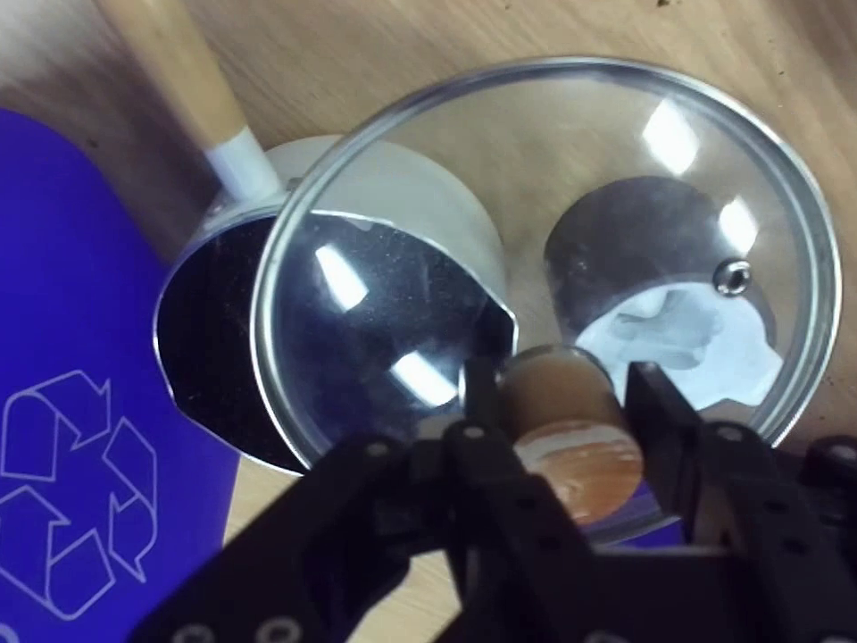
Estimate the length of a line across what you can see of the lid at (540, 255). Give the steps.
True size: about 17.4 cm
Edges: (260, 268), (835, 242)
Apparent size = sqrt((835 - 260)^2 + (268 - 242)^2) = 576 px
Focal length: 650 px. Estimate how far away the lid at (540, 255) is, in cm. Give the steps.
Distance = focal length * true size / apparent size = 650 * 17.4 / 576 = 19.6 cm
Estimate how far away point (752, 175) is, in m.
0.191
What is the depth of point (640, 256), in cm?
20.3
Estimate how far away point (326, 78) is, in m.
0.301
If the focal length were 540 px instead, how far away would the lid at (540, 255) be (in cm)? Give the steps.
Distance = focal length * true size / apparent size = 540 * 17.4 / 576 = 16.3 cm
